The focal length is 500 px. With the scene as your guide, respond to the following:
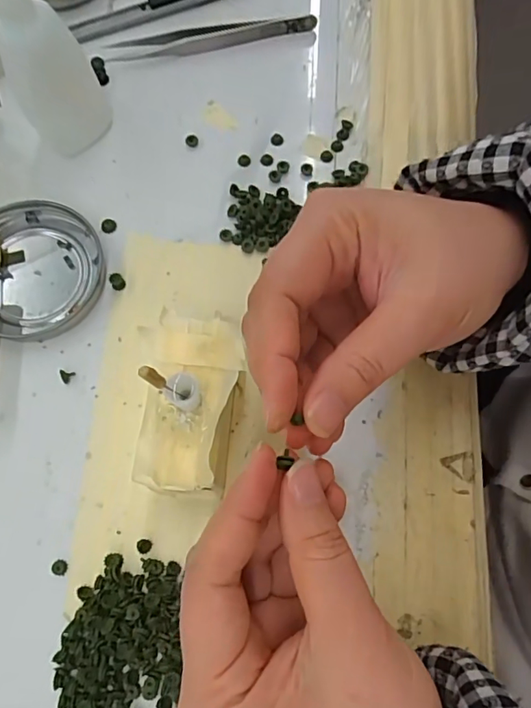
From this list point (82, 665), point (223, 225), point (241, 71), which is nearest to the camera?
point (82, 665)

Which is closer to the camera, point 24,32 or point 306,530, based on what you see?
point 306,530

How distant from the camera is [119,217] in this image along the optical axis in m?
0.30

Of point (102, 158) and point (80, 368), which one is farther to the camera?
point (102, 158)

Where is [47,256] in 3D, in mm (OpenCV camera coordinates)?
(-120, -49, 297)

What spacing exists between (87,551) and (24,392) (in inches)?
3.56

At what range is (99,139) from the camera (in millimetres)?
324

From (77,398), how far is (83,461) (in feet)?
0.11

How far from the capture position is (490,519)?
0.32 m

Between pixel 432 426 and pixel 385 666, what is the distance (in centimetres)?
13.9

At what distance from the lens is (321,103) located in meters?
0.33

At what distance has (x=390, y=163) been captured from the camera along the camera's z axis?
306 millimetres

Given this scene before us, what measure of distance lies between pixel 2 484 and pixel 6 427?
30mm

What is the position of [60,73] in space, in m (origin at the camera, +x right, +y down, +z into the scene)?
(-0.105, -0.139, 0.295)

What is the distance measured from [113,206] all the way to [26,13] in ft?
0.28

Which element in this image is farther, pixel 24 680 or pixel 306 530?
pixel 24 680

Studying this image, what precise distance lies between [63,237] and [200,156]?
9.1 centimetres

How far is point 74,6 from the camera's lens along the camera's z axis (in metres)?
0.36

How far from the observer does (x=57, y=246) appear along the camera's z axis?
0.979ft

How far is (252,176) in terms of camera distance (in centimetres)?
31.1

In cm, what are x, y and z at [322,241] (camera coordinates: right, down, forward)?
(1.9, -3.5, 17.4)

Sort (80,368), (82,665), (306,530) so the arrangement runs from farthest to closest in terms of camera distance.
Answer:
(80,368) → (82,665) → (306,530)

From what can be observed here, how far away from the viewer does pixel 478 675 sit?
0.501 feet
